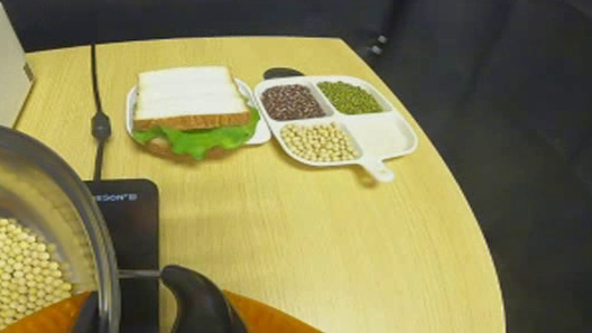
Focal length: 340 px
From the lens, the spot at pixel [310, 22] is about 0.672 m away.
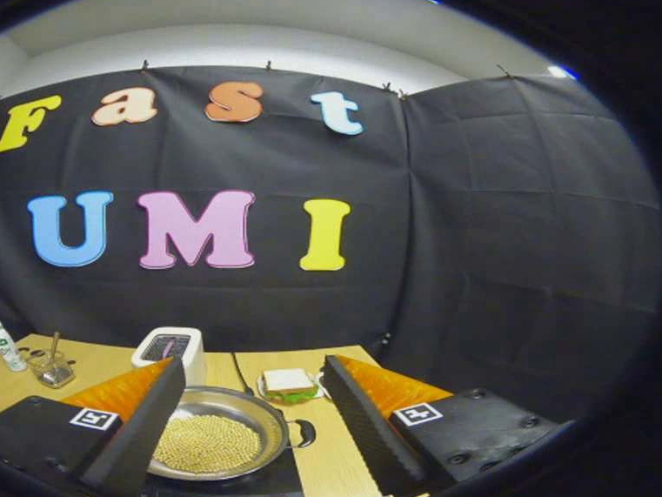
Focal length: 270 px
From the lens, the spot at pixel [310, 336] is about 0.921 m away.
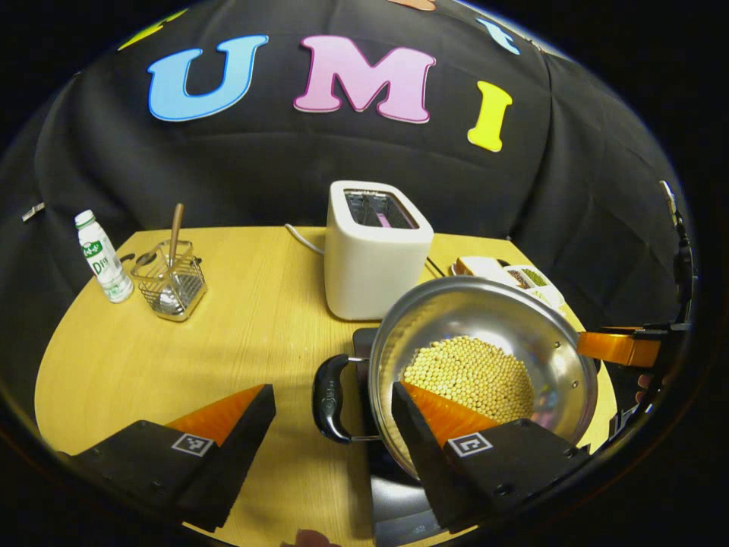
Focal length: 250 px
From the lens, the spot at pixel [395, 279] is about 0.316 m away.
